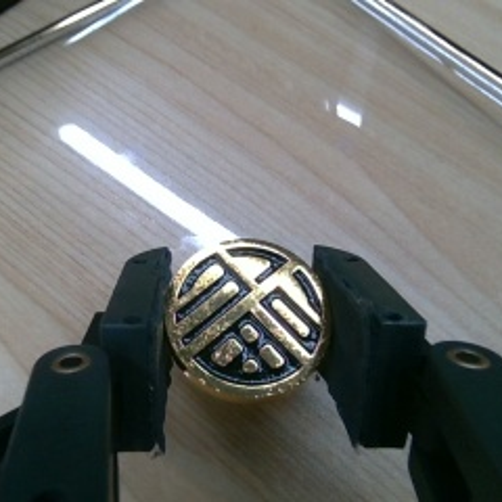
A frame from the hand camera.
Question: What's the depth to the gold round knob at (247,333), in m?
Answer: 0.09

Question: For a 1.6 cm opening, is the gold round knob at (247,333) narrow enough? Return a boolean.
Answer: False

